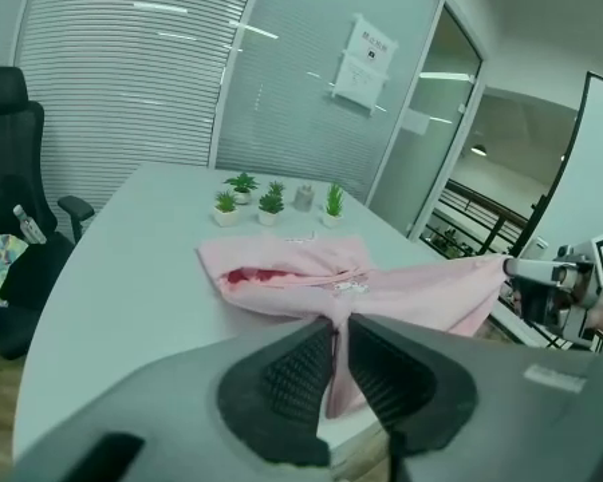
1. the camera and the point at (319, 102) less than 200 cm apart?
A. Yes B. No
A
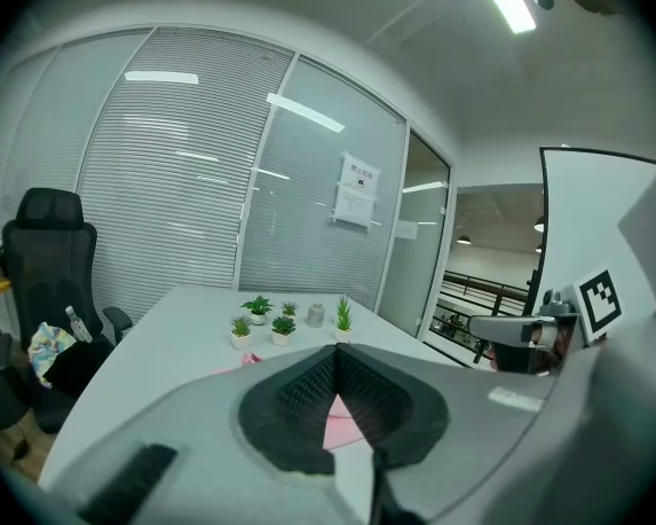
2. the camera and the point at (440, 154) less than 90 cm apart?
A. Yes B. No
B
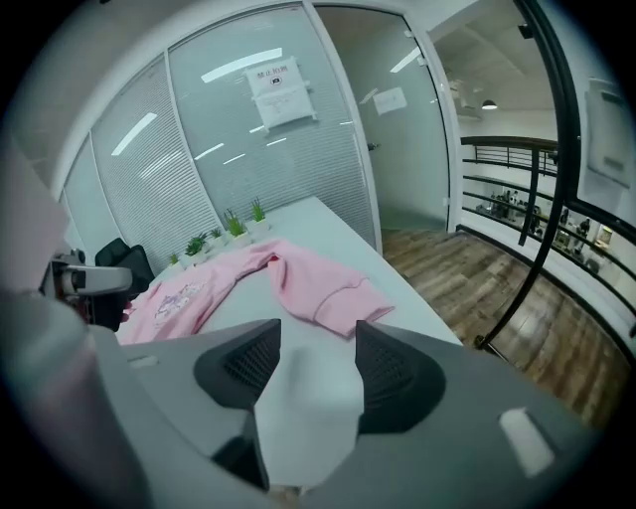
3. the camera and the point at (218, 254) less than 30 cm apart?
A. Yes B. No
B
